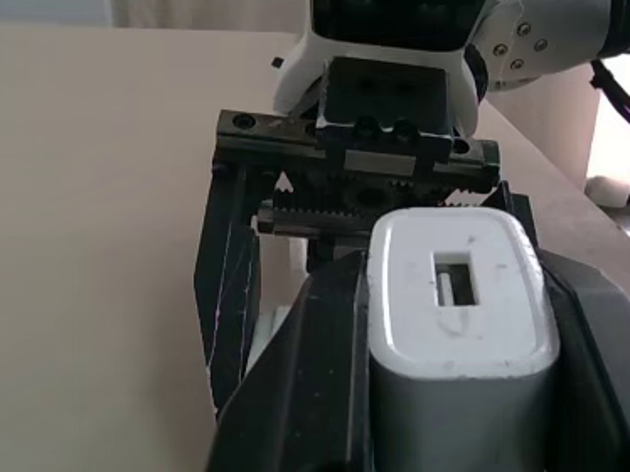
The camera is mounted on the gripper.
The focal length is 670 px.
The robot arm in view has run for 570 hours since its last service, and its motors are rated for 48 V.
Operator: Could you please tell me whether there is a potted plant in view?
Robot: No, there is no potted plant in view.
Operator: What's the distance to the white charger at (457, 390) from the camera position?
Robot: Somewhere near 7.1 centimeters.
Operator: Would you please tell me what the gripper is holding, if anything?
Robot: It is holding a white, rounded-edged block with a small rectangular slot, which looks like a USB charger.
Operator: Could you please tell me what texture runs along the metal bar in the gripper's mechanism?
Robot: A row of gear-like teeth
Operator: I need to know: is the surface at (172, 447) over 30 centimeters from the camera? Write 1 for yes and 0 for no.
Robot: 0
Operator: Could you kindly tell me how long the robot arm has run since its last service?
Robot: The robot arm has run for 570 hours since its last service.
